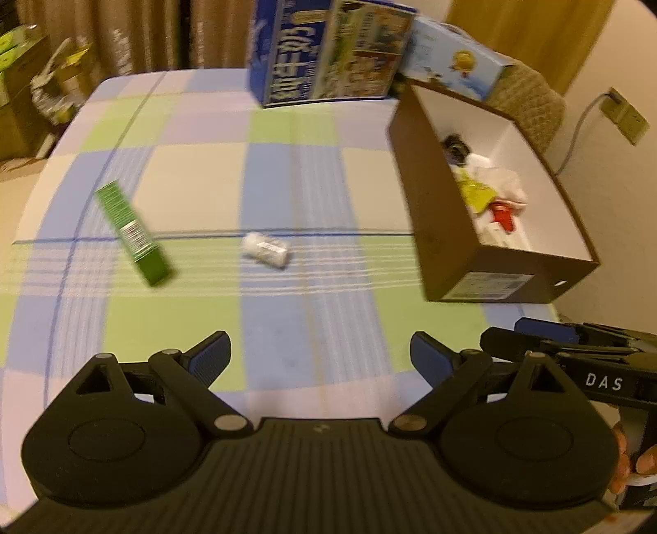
From the surface at (x=173, y=368), how far is the surface at (x=462, y=105)? Report lengths in centimeters. A rough figure will do. Spell it out.
Answer:
fifty-eight centimetres
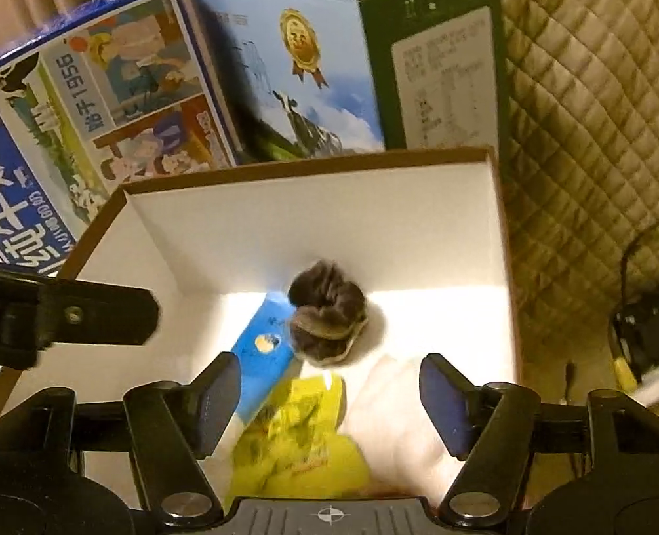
From the surface at (x=6, y=18), how far is the surface at (x=39, y=117)? Report lengths in centimeters. A rough figure will do. Spell it out.
Answer:
one hundred thirty-three centimetres
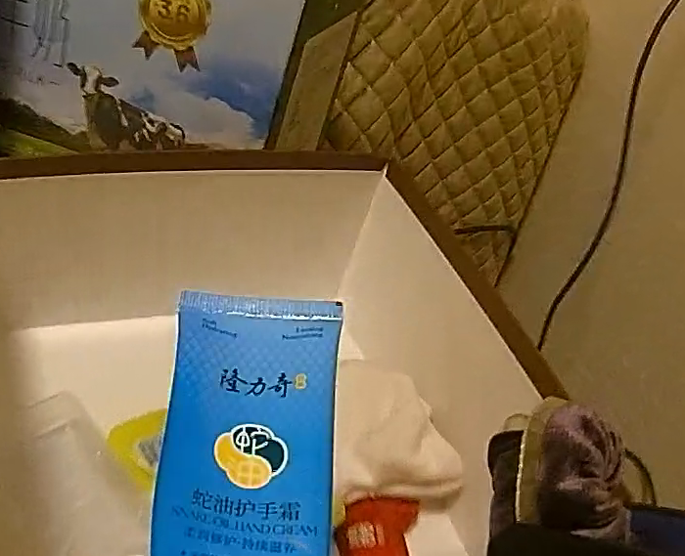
From the surface at (x=213, y=311), how far is the surface at (x=94, y=44)? Report lengths in centimeters. A rough figure will do. Spell it out.
Answer:
twenty-nine centimetres
